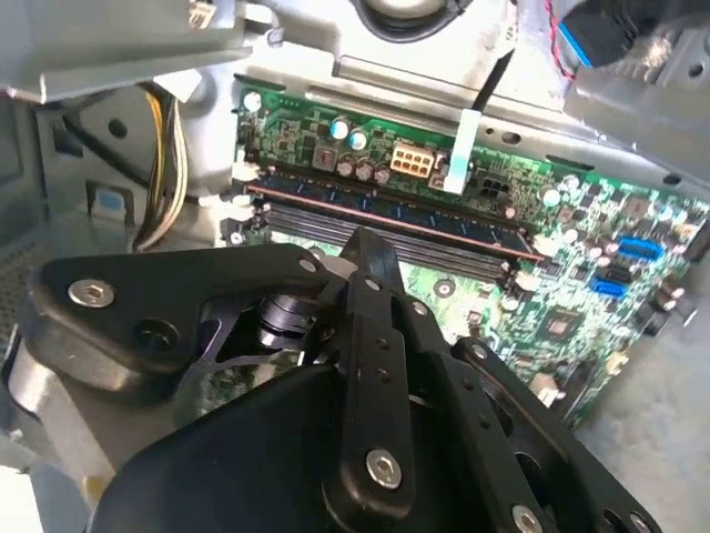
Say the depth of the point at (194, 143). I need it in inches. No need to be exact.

9 in

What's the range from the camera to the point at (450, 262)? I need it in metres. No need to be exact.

0.23 m

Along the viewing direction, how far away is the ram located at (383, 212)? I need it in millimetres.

195 mm

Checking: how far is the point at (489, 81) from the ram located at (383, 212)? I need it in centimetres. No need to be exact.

7 cm

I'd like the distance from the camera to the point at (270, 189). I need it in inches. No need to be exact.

8 in

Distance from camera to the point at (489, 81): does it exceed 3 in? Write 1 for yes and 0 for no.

1

